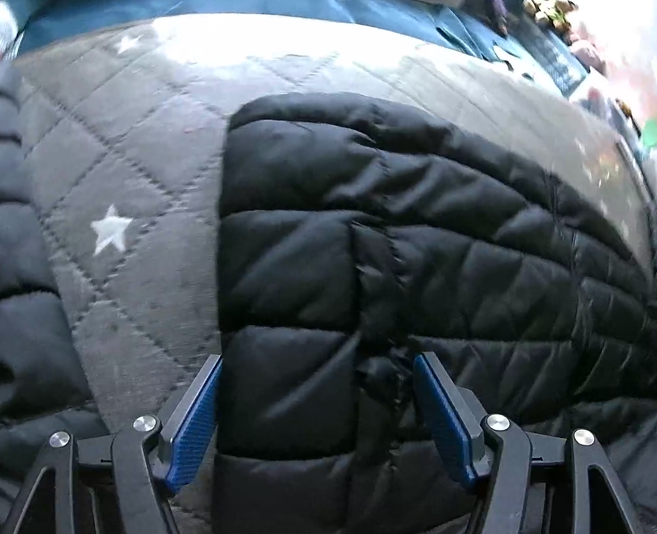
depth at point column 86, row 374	11.0 centimetres
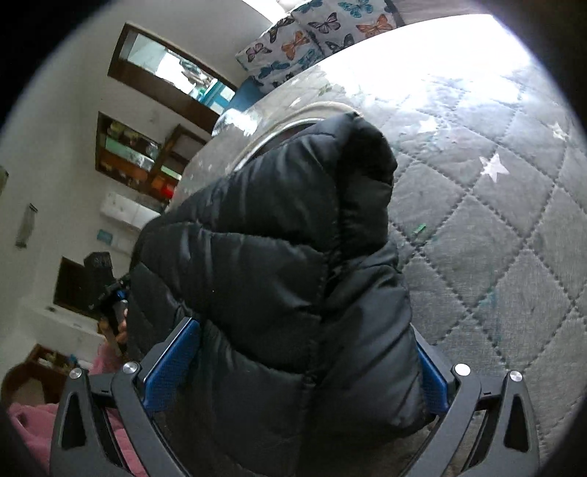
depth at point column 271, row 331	8.1 centimetres
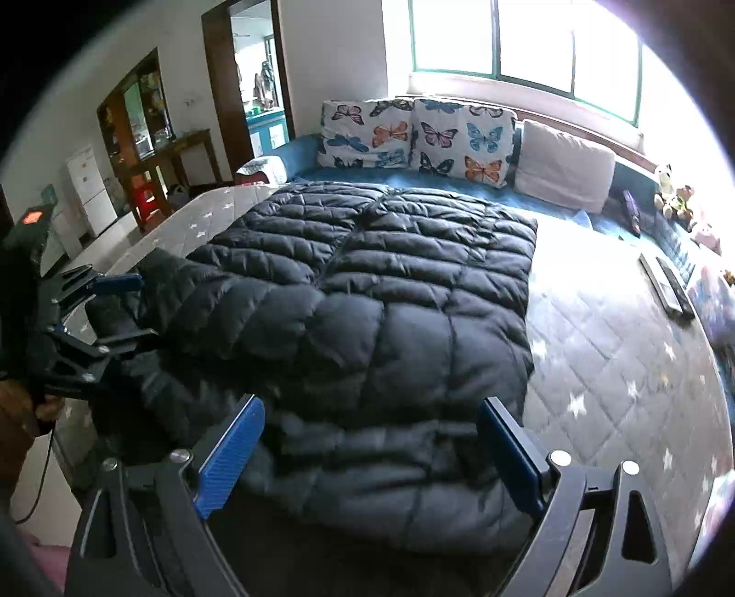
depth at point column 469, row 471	13.6 centimetres
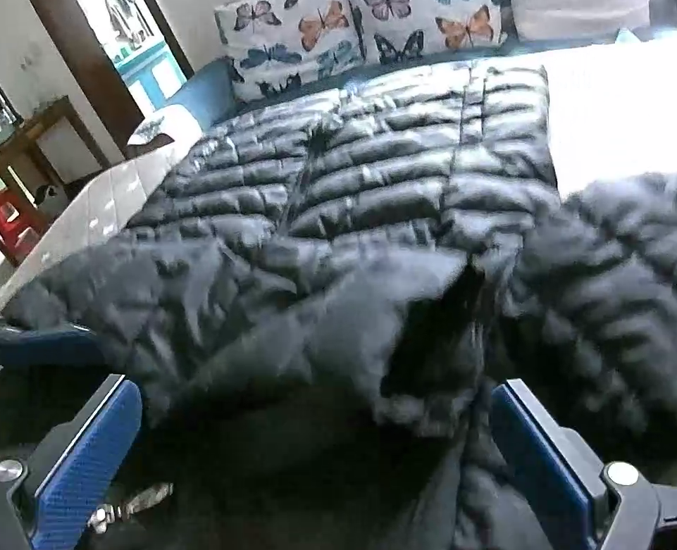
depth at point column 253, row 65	185.1 centimetres
